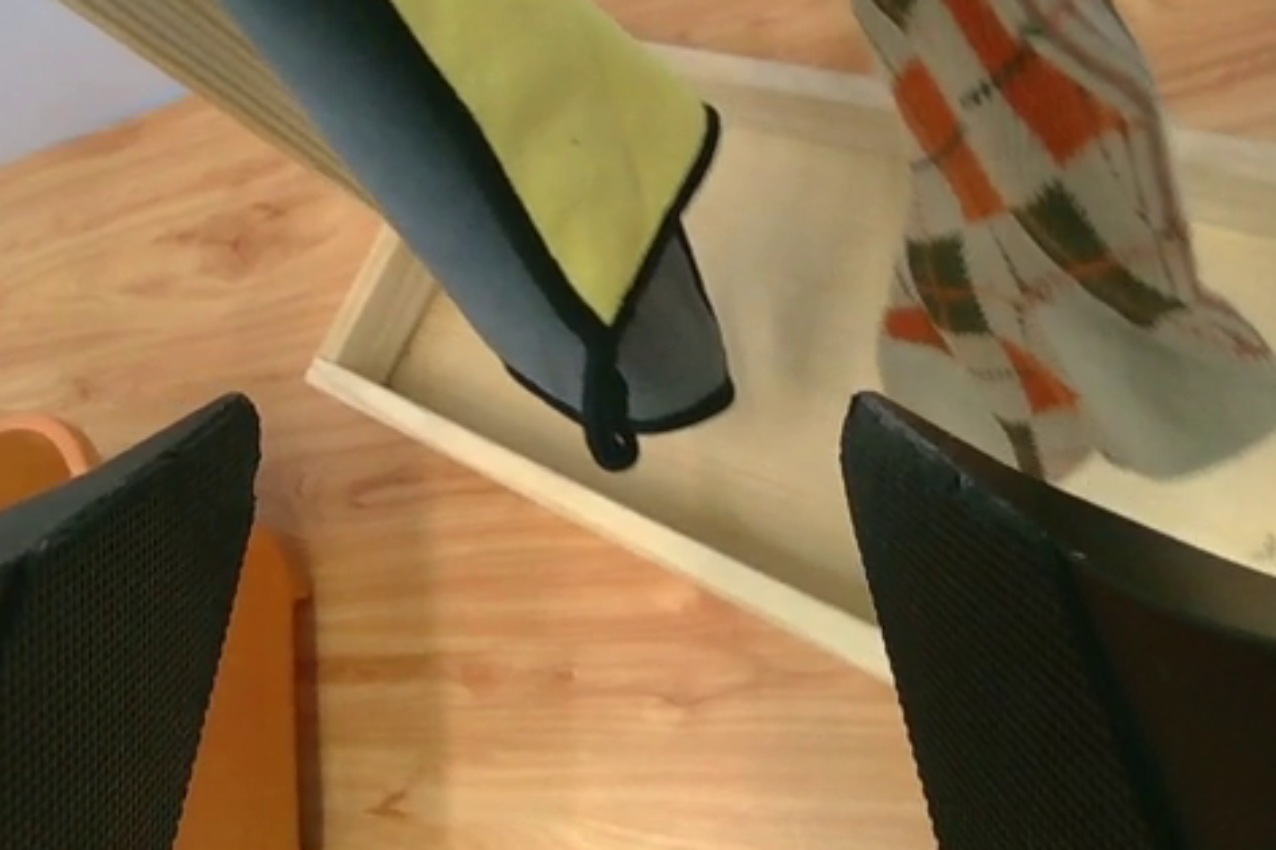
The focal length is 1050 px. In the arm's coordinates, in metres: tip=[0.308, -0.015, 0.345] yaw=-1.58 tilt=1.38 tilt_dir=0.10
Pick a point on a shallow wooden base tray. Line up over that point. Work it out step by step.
Shallow wooden base tray: pixel (789, 554)
Where the gripper would land: (961, 676)
Error right in the image ≈ -0.063 m
Error up in the image ≈ 0.053 m
Image right, in the arm's axes = (cos(yaw), sin(yaw)) = (cos(-1.58), sin(-1.58)) = (-0.009, -1.000)
Image up, in the arm's axes = (-sin(yaw), cos(yaw)) = (1.000, -0.009)
Move = error right * image right + error up * image up = -0.063 * (-0.009, -1.000) + 0.053 * (1.000, -0.009) = (0.054, 0.063) m
Target = tip + move = (0.308, -0.015) + (0.054, 0.063) = (0.362, 0.048) m
Distance to move = sqrt(0.054^2 + 0.063^2) = 0.083 m
Lined up already (within 0.02 m)? 0.083 >= 0.02, so no
